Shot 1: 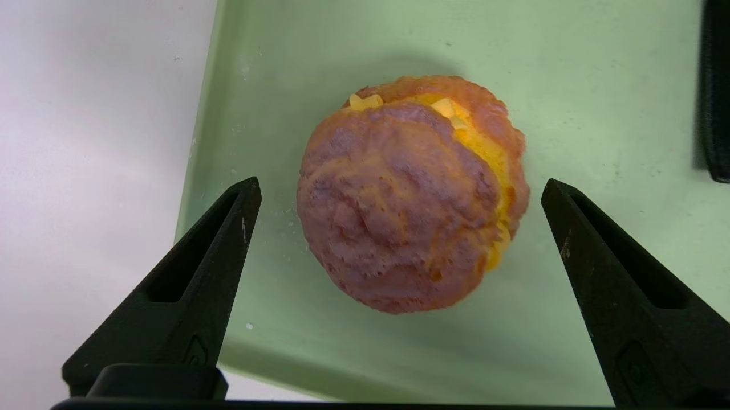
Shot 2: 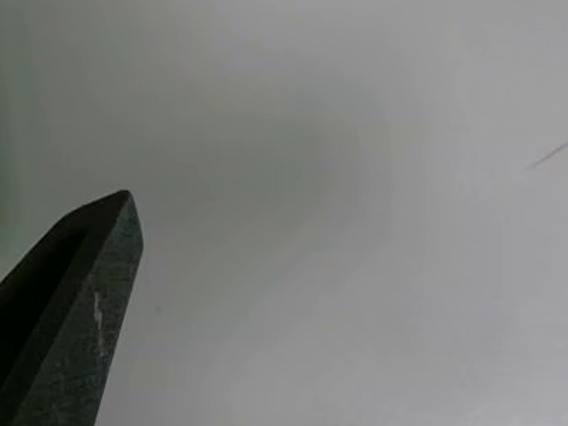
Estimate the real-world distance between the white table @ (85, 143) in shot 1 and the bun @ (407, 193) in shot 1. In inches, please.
5.8
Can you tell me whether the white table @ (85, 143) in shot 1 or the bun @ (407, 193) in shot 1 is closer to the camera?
bun
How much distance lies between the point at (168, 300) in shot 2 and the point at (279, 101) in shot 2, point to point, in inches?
3.2
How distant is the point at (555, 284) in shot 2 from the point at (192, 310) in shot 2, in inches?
5.2
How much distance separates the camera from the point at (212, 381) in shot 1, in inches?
2.2
